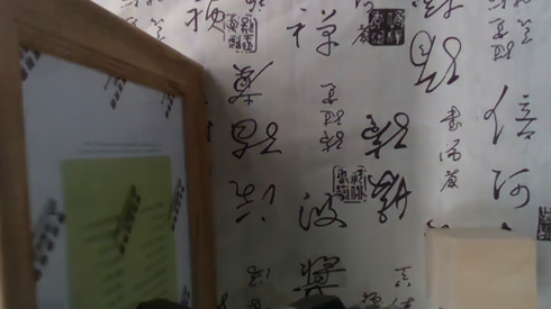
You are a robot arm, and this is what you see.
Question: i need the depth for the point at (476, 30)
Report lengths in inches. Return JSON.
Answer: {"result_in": 17.0}

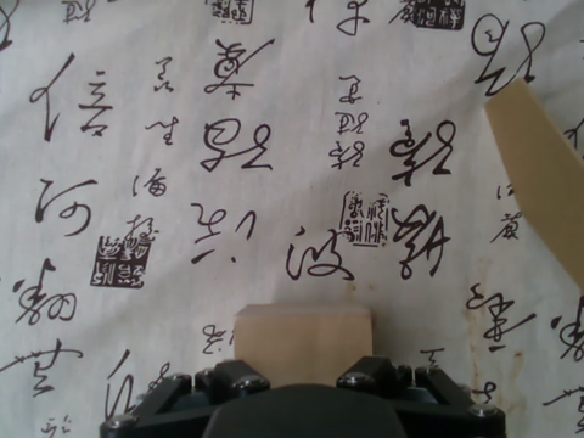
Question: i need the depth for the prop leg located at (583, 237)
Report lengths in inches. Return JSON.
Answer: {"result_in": 10.0}

